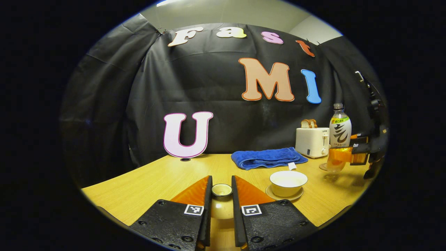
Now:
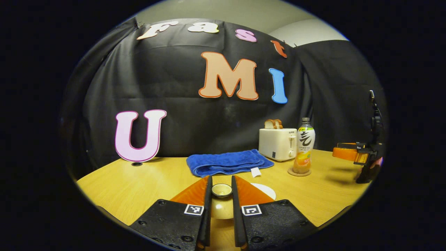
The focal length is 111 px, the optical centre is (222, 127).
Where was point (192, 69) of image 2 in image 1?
[232, 74]
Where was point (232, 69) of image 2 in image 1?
[268, 73]
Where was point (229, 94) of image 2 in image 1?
[268, 97]
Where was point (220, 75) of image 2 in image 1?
[259, 79]
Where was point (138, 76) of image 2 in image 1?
[182, 82]
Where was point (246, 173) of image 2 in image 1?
[283, 166]
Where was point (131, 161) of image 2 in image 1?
[180, 157]
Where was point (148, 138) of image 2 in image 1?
[197, 137]
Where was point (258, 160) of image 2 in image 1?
[294, 156]
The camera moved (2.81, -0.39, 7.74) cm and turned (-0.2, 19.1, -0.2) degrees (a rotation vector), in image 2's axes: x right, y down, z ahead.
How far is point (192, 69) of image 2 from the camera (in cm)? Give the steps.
Same point in image 1: (232, 74)
Lens distortion: too large to triangulate
Estimated depth ≈ 54.0 cm
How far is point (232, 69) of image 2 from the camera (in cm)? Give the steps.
Same point in image 1: (268, 73)
Lens distortion: too large to triangulate
Estimated depth ≈ 59.6 cm
